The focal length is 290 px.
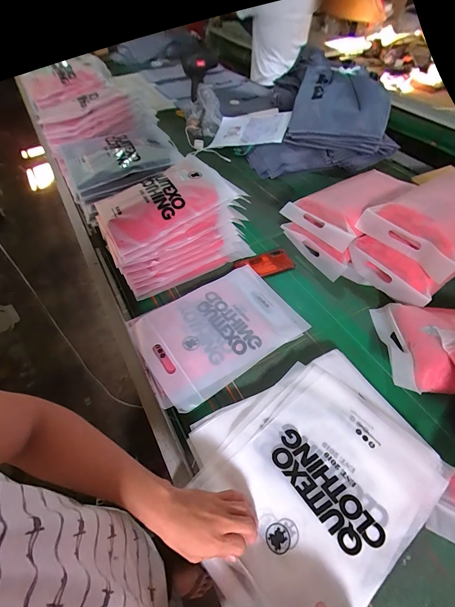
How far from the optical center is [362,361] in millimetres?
661

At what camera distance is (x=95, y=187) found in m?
0.78

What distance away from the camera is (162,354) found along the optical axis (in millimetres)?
633

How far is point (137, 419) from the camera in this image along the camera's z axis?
141.0 centimetres

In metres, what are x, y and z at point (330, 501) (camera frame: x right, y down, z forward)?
(0.162, 0.310, 0.447)

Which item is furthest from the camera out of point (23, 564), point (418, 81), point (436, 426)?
point (418, 81)

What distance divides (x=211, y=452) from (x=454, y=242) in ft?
2.10

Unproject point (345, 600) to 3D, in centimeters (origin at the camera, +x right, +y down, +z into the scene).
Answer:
(15.9, 40.0, 38.3)

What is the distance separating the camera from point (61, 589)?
0.25 m

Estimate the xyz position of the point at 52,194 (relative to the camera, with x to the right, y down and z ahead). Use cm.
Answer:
(-124.2, -77.5, 206.7)

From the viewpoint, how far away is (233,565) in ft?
1.32

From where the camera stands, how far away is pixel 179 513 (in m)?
0.39

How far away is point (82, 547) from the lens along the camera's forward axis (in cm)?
30.2

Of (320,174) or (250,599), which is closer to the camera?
(250,599)

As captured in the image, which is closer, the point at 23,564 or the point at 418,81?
the point at 23,564

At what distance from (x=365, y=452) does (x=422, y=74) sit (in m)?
2.02

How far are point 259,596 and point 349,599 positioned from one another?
0.12 meters

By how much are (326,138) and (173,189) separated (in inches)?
24.84

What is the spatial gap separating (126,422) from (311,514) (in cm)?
117.4

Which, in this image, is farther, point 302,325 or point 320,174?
point 320,174

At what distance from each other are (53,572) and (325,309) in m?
0.64

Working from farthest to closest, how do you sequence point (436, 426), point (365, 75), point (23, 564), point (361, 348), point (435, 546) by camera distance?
point (365, 75), point (361, 348), point (436, 426), point (435, 546), point (23, 564)

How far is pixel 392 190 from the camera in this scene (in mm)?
763
